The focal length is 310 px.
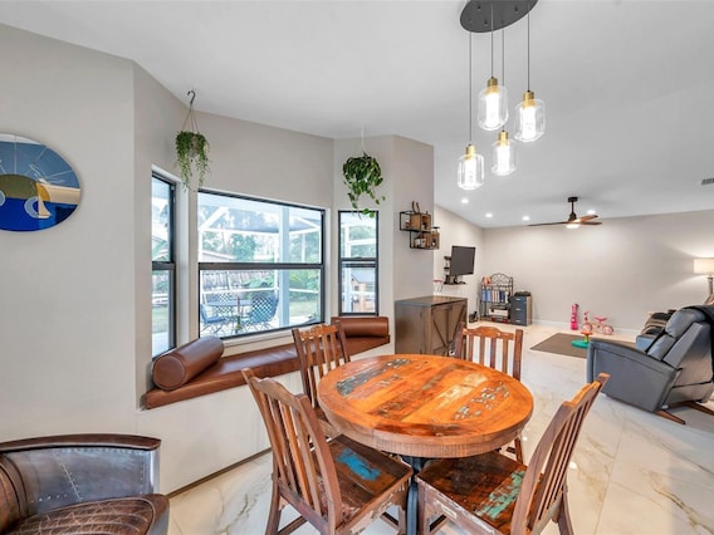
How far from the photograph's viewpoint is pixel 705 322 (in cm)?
270

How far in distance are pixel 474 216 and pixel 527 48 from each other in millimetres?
5594

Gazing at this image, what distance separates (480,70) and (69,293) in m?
2.92

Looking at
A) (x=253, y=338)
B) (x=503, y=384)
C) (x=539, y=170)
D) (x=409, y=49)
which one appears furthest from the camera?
(x=539, y=170)

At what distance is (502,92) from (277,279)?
2488mm

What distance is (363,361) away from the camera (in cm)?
204

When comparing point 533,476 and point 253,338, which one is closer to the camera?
point 533,476

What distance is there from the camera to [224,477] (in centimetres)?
214

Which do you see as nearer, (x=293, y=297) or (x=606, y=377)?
(x=606, y=377)

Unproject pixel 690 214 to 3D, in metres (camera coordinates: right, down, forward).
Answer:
(6.42, -1.03, 5.90)

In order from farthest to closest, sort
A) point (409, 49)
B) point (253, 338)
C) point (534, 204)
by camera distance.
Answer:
point (534, 204)
point (253, 338)
point (409, 49)

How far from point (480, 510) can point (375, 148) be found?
3.07 metres

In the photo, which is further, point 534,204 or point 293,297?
point 534,204

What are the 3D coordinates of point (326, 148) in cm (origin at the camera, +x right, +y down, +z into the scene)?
(-33, -129, 337)

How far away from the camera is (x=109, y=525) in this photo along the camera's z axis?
118 cm

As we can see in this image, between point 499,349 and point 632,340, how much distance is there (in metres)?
3.21

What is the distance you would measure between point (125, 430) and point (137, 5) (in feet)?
7.57

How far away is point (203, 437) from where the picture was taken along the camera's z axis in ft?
6.88

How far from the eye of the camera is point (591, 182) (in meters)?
4.70

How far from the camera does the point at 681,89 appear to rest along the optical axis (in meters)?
2.48

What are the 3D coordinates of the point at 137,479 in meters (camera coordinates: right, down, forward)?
(-0.94, 0.91, 1.35)

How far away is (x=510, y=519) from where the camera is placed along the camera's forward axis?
1.13 meters

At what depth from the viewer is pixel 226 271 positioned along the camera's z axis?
285 cm
